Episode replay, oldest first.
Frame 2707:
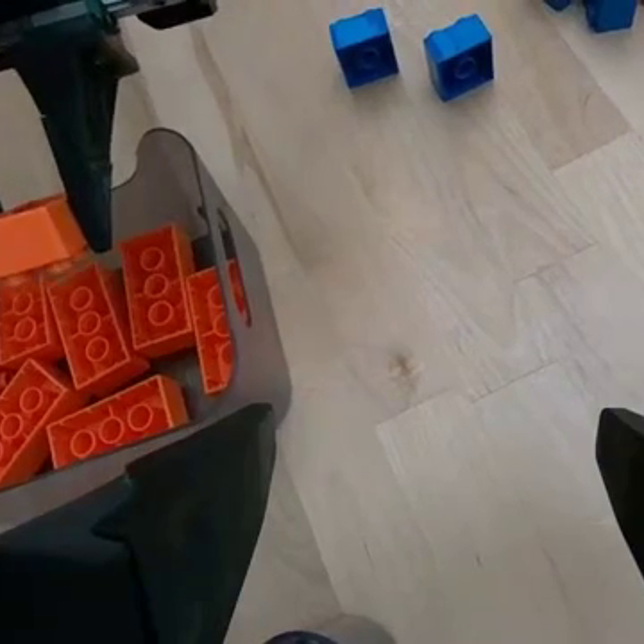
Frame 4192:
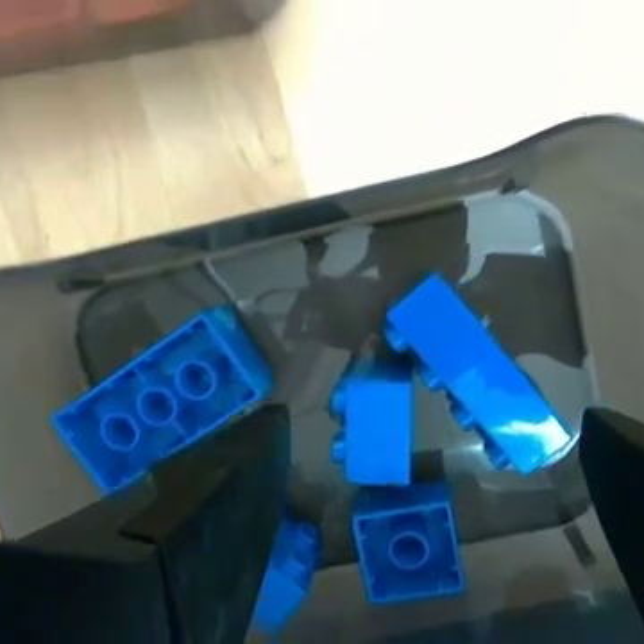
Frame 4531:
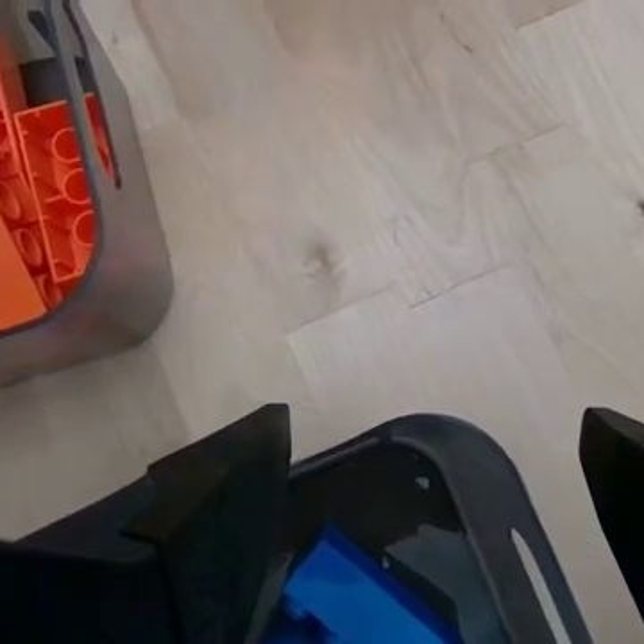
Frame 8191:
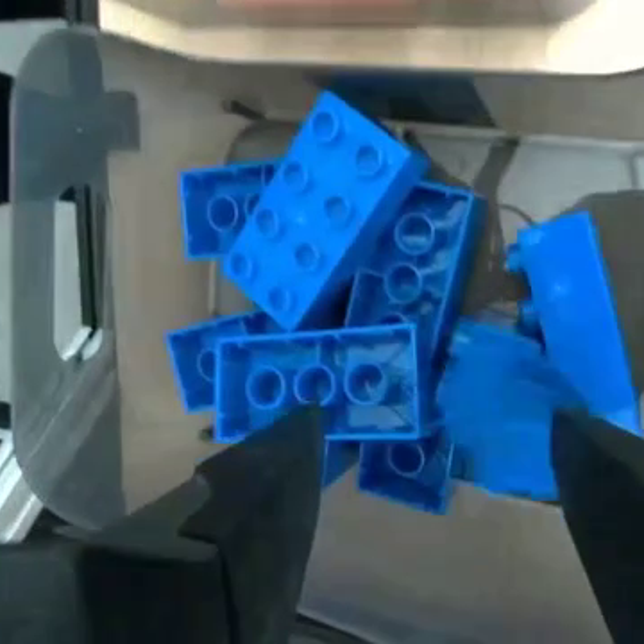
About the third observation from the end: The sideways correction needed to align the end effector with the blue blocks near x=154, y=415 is 9 cm to the left.
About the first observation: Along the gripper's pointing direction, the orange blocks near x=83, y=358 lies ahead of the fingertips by 18 cm.
